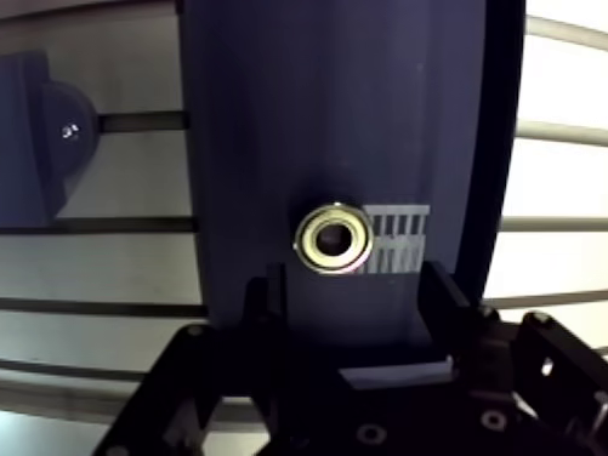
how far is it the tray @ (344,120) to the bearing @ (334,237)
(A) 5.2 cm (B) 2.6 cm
A
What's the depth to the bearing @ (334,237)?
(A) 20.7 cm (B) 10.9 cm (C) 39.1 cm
A
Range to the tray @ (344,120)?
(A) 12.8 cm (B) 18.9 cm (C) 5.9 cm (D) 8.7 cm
B
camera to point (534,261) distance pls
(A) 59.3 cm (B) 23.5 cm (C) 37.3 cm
B
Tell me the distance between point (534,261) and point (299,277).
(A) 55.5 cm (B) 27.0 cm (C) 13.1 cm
C
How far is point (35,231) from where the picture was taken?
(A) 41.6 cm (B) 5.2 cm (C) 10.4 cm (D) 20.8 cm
D
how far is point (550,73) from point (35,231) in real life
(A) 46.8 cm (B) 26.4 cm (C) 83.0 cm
B
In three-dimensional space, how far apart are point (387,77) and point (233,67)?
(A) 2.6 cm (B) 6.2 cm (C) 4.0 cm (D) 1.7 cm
B
